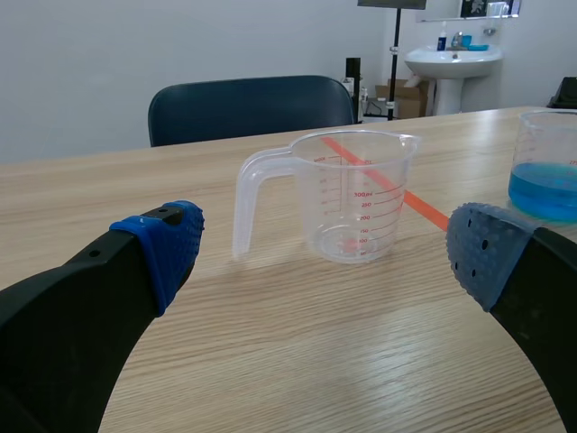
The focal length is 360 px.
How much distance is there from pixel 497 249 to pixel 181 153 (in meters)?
0.517

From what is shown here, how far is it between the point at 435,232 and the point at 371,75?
226.0cm

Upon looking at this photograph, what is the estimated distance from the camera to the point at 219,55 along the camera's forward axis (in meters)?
1.865

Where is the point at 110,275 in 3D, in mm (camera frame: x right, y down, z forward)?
(-41, 12, 79)

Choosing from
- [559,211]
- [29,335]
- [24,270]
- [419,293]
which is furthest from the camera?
[559,211]

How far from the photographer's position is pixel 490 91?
2.289 meters

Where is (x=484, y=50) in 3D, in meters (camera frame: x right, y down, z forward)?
(1.220, -1.088, 2.218)

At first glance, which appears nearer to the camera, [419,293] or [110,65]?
[419,293]

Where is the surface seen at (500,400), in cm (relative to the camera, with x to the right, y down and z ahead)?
(10.1, 8.6, 17.0)

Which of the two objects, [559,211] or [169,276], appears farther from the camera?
[559,211]

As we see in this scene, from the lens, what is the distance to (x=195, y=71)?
1.844 metres

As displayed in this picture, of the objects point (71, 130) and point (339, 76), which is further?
point (339, 76)

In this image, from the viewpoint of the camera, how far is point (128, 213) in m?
0.370

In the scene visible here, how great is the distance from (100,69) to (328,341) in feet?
6.143

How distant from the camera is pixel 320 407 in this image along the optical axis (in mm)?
170

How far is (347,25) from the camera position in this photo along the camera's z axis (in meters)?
2.082

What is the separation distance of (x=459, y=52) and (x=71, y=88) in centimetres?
220.0

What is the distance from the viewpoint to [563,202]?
0.311 metres

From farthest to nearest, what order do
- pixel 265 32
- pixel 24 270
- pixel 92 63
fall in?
pixel 265 32 → pixel 92 63 → pixel 24 270

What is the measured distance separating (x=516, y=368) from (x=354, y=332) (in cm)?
8.6

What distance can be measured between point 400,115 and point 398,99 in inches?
4.49

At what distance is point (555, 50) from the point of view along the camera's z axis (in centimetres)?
210.3

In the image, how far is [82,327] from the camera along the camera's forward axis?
0.072 metres
